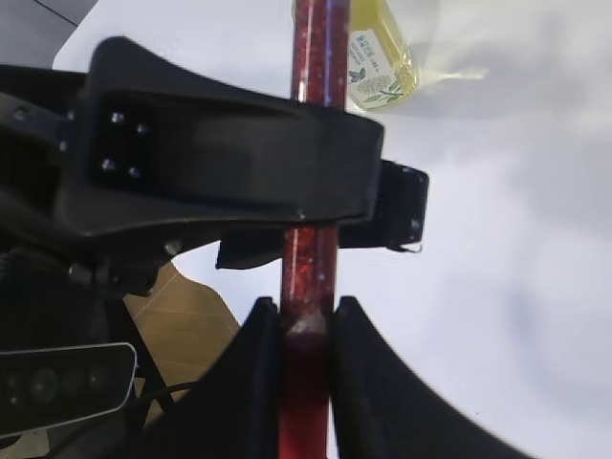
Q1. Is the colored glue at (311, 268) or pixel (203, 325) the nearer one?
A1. colored glue at (311, 268)

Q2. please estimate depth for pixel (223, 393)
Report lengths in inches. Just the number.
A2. 3

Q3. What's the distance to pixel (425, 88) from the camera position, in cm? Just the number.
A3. 43

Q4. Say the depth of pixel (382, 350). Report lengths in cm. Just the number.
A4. 9

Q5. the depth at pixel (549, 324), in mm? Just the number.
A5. 346

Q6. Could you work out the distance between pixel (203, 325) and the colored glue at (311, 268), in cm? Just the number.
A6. 130

